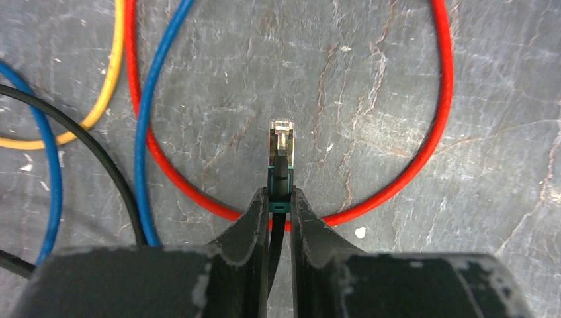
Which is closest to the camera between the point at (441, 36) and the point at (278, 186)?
The point at (278, 186).
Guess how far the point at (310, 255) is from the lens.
2.7 inches.
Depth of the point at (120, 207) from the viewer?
7.4 inches.
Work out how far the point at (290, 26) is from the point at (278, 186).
4.0 inches.
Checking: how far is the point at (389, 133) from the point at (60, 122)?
8.0 inches.
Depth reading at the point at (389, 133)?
6.7 inches.
